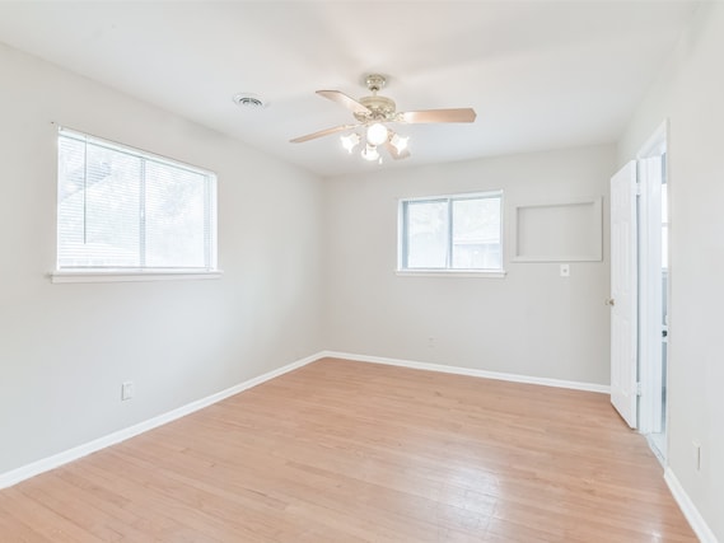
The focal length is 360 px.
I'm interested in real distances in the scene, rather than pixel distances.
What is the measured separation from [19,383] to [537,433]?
3386 mm

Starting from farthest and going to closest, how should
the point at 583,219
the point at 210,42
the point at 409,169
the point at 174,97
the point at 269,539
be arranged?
1. the point at 409,169
2. the point at 583,219
3. the point at 174,97
4. the point at 210,42
5. the point at 269,539

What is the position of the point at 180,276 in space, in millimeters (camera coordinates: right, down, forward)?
(-1509, 41, 3032)

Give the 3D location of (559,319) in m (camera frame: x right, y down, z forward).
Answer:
(2.05, 0.50, 3.74)

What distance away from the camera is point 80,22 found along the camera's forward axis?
6.14 feet

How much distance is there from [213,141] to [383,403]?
2850 millimetres

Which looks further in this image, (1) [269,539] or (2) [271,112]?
(2) [271,112]

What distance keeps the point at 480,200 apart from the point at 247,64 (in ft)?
9.57

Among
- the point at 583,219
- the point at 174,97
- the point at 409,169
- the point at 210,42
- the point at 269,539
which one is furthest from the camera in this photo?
the point at 409,169

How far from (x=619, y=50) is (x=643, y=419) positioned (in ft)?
8.21

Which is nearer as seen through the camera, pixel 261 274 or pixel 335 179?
pixel 261 274

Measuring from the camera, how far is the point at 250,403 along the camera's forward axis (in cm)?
330

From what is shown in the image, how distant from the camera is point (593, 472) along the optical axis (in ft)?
7.06

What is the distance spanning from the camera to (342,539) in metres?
1.65

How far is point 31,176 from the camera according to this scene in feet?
7.12

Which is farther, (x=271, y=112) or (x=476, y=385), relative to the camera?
(x=476, y=385)

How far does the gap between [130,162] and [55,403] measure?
171 cm

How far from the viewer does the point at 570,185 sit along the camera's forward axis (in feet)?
12.1

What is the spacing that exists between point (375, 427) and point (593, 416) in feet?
5.96

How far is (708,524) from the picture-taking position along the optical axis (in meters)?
1.56

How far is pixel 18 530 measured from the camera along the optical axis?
1718mm

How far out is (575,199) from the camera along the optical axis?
3.67 metres

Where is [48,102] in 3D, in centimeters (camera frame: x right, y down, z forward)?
(-191, -104, 224)
